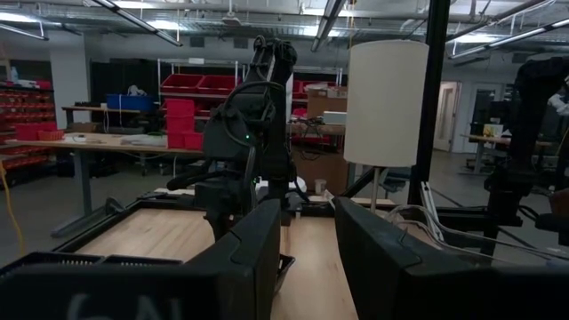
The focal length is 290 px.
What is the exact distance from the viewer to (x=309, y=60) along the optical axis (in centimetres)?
492.2

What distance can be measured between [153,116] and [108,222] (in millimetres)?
3156

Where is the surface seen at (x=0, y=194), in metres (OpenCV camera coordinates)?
(-3.084, 0.338, 3.071)

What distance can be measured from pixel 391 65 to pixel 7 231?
10.092 ft

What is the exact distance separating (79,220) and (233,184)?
276.4 cm

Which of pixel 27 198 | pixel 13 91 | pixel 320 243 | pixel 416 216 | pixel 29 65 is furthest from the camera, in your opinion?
pixel 29 65

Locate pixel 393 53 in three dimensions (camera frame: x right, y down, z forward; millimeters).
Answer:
(200, -205, 538)

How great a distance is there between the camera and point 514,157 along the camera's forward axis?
65.4cm

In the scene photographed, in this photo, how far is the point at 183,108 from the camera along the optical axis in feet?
6.654

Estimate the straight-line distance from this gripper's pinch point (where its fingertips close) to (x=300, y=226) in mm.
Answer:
581

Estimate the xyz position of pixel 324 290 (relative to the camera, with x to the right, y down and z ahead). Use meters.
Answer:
(0.057, 0.197, 0.444)

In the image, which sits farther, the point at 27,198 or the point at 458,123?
the point at 458,123

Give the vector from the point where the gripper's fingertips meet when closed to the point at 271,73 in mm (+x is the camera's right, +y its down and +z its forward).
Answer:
(-38, -180, 407)

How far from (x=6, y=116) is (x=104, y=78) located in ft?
5.262

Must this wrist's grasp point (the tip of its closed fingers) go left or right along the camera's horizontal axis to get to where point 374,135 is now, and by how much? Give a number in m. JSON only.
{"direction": "right", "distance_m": 0.165}

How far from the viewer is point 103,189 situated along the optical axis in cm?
316.0

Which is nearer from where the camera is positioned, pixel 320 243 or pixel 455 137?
pixel 320 243

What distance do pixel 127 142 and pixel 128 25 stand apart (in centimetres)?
360.2

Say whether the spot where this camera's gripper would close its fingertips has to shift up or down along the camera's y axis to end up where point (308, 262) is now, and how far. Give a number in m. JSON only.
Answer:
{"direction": "down", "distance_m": 0.162}

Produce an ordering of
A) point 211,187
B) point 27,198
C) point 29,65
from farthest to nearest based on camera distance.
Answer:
point 29,65 > point 27,198 > point 211,187

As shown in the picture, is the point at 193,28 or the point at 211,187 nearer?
the point at 211,187

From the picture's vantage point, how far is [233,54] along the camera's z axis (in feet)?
16.219

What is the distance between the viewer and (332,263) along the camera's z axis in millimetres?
521

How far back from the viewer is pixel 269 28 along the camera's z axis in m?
4.827

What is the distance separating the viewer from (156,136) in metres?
2.308

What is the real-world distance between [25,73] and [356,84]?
6.311m

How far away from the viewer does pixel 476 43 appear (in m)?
4.781
